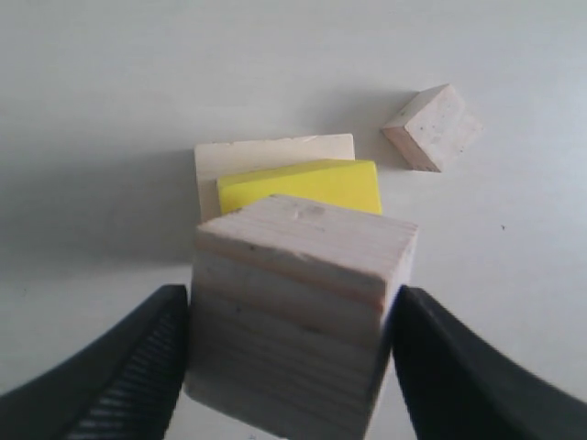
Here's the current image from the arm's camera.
(1) To separate the small cube at pixel column 435, row 127 from the gripper, is it good advice to move the small cube at pixel column 435, row 127 toward the camera image's right?
Options: yes | no
Solution: yes
(2) If y counts upward from the bottom of the image, does min(y of the yellow cube at pixel column 345, row 183, y of the large cube at pixel column 298, row 277) equal the y of the yellow cube at pixel column 345, row 183?
Options: no | yes
Solution: no
(3) If image x increased to the left instead, would the x of the large cube at pixel column 298, row 277 minus the x of the small cube at pixel column 435, row 127 be negative or positive?
Options: negative | positive
Solution: positive
